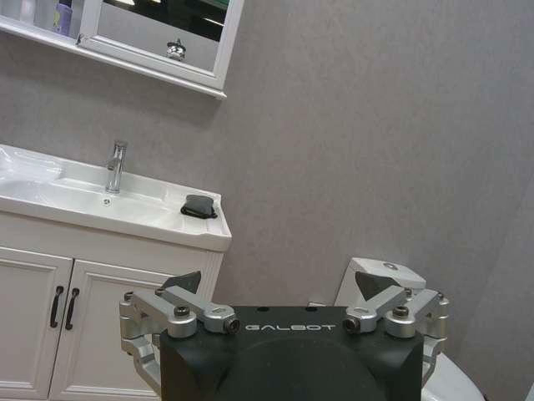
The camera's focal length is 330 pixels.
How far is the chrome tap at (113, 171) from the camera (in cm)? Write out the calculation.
True size ≈ 19.0 cm
Edge pixels: (110, 192), (119, 140)
Apparent size = √((119 − 110)² + (192 − 140)²) = 53 px
Distance = focal length × true size / apparent size = 330 × 19.0 / 53 = 118.3 cm
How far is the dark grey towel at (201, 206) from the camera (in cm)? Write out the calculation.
True size ≈ 10.8 cm
Edge pixels: (184, 205), (213, 208)
Apparent size = √((213 − 184)² + (208 − 205)²) = 29 px
Distance = focal length × true size / apparent size = 330 × 10.8 / 29 = 122.9 cm
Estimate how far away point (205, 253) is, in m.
0.885
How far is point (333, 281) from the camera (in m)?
1.534
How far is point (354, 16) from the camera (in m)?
1.260
